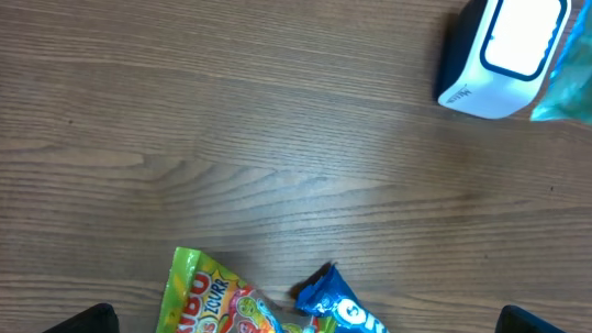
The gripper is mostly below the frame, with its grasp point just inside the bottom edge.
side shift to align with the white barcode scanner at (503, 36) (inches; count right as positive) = 7.9
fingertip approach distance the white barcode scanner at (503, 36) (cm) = 31.5
